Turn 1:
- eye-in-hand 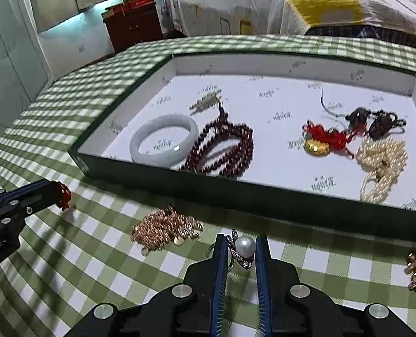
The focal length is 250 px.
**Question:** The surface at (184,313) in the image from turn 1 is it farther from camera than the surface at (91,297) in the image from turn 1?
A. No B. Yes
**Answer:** A

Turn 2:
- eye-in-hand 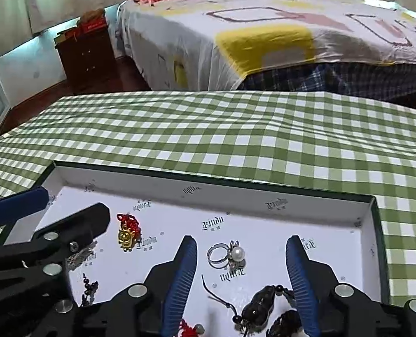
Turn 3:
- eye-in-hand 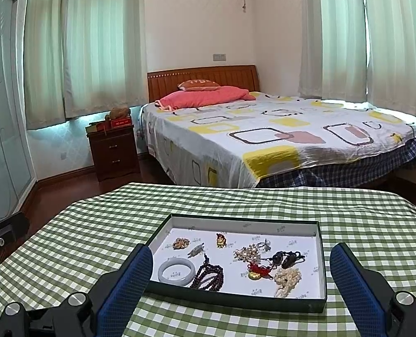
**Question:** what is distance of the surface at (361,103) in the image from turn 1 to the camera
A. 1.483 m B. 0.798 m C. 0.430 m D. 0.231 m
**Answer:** D

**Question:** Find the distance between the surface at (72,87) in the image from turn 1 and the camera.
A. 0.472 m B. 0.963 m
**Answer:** A

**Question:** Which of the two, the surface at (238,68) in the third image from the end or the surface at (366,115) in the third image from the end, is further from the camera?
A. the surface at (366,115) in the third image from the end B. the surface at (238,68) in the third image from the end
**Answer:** B

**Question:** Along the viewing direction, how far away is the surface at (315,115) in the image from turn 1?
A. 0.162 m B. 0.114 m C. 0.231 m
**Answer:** C

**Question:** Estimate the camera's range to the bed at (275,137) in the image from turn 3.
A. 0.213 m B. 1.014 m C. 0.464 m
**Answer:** B

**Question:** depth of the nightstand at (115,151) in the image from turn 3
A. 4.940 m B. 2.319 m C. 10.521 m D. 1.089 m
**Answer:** B

